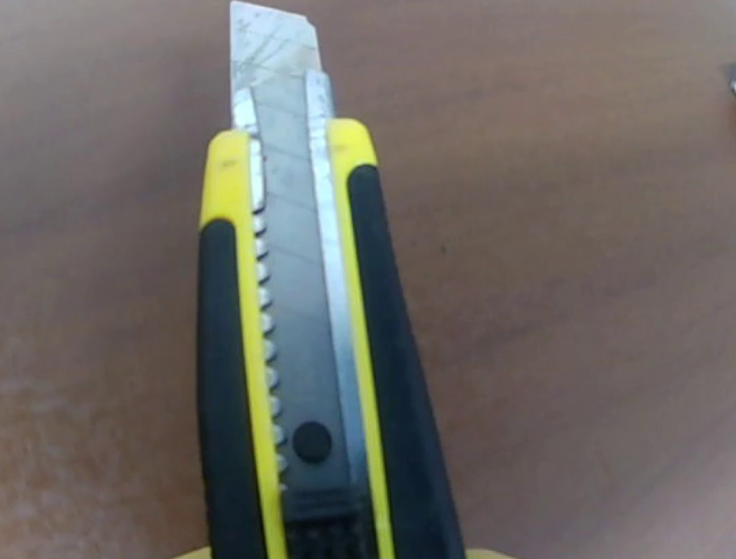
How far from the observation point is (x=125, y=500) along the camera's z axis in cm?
13.0

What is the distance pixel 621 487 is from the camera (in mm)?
152

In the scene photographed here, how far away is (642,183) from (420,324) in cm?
10.5

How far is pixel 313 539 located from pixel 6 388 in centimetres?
11.4

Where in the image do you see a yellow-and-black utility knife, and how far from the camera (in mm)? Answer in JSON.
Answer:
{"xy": [301, 366], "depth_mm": 77}

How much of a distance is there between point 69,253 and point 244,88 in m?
0.09

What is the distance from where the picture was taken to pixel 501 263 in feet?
0.56

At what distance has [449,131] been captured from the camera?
186 millimetres

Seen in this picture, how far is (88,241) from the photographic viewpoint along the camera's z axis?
152mm

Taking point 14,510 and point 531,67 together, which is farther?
point 531,67

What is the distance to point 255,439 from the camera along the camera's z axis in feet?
0.24

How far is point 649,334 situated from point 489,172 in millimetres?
75

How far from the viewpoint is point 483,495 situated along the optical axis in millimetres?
146

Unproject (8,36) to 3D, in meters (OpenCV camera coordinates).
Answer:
(-0.139, -0.094, 0.174)

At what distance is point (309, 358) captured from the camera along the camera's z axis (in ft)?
0.25

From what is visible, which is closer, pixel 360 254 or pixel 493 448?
pixel 360 254

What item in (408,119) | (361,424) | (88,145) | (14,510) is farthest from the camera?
(408,119)

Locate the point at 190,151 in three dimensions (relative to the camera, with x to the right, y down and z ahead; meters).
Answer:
(-0.054, -0.039, 0.168)
